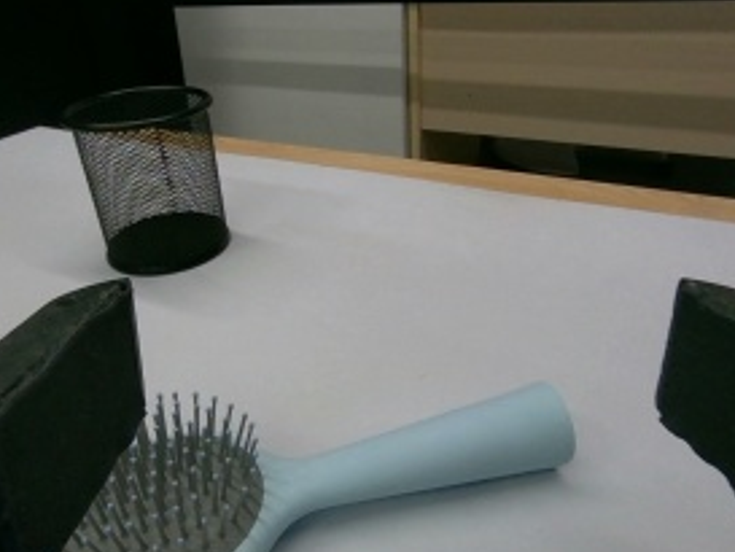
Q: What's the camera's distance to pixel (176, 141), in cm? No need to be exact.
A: Somewhere near 33 centimeters.
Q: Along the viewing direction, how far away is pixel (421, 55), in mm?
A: Maybe 1471 millimeters.
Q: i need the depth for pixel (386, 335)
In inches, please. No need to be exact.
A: Its depth is about 12 inches.
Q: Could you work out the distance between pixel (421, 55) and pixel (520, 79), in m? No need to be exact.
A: Around 0.26 meters, point to point.
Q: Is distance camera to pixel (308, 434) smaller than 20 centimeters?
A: No.
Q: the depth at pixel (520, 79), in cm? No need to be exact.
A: 140 centimeters from the camera.
